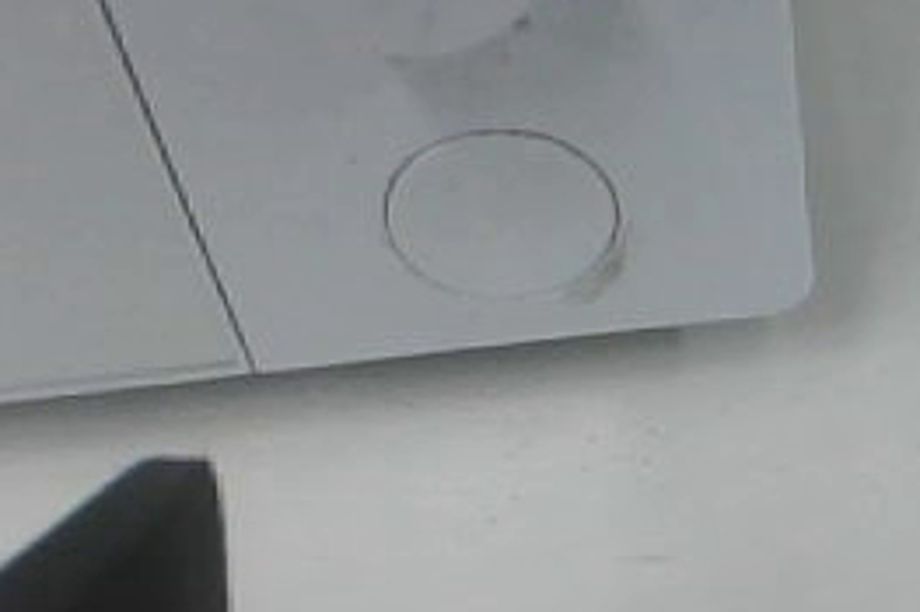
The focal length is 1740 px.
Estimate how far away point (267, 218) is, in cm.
26.4
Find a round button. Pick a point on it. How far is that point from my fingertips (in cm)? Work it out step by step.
Where the fingertips would meet: at (724, 582), depth ≈ 12.0 cm
Round button: at (505, 218), depth ≈ 26.5 cm
Ahead = object depth − fingertip depth = 26.5 − 12.0 = 14.5 cm
Right of the fingertips ≈ -3.3 cm
Down from the fingertips ≈ -1.8 cm
Straight-line distance = √(ahead² + right² + down²) = √(14.5² + (-3.3)² + (-1.8)²) = 15.0 cm
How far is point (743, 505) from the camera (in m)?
0.276
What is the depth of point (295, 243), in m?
0.268
